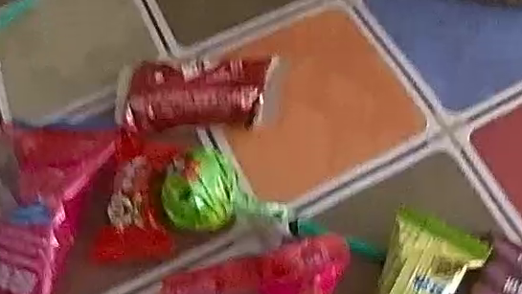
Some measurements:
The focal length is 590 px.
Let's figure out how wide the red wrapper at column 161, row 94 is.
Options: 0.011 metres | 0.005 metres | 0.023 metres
0.023 metres
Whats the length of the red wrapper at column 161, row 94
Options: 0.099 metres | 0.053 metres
0.053 metres
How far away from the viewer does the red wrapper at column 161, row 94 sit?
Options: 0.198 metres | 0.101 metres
0.198 metres
